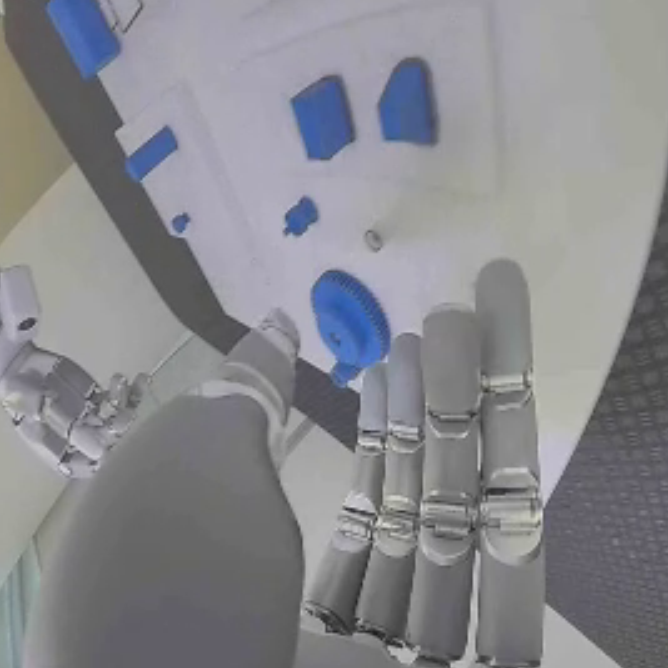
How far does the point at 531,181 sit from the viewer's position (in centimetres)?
10.5

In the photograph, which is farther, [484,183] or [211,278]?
[211,278]

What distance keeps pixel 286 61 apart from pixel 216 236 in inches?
6.47

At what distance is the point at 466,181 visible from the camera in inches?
4.54

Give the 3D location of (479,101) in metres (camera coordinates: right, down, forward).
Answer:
(0.045, -0.059, 0.097)

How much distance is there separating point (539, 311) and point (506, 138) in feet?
0.189

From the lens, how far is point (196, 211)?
10.62 inches

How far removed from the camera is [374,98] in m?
0.119

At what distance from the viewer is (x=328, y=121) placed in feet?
0.404

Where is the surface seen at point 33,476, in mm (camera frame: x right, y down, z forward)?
(-1151, 377, 927)

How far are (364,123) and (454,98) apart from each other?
0.038m

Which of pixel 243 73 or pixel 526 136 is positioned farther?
pixel 243 73

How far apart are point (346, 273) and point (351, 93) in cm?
9.1

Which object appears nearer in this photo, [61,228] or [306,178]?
[306,178]

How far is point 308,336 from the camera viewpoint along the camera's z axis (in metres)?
0.283

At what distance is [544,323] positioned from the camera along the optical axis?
131 millimetres

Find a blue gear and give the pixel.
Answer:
(349, 311)

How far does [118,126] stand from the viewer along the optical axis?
318 mm
